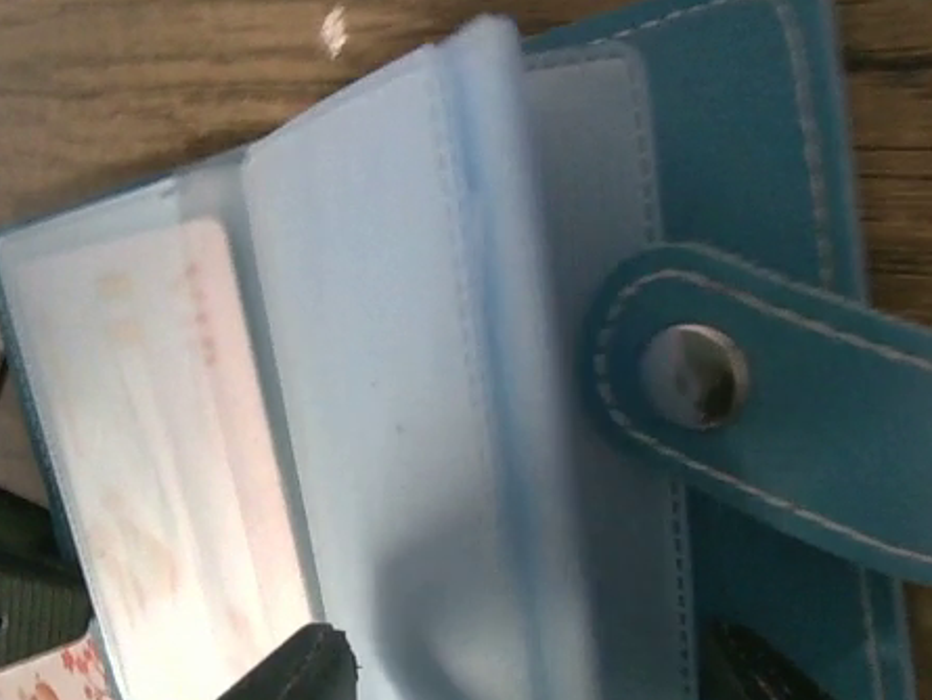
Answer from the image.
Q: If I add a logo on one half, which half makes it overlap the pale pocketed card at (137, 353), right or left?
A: left
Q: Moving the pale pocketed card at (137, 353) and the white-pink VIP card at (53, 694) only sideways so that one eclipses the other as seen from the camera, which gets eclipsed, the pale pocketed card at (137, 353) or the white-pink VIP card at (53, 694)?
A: the white-pink VIP card
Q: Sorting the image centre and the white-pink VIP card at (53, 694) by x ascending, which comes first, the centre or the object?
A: the object
